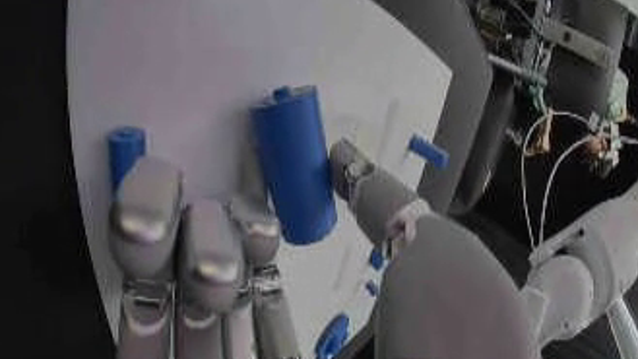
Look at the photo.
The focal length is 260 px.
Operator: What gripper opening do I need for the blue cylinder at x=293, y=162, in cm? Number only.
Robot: 3.2
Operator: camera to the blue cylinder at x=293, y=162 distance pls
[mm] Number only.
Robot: 119
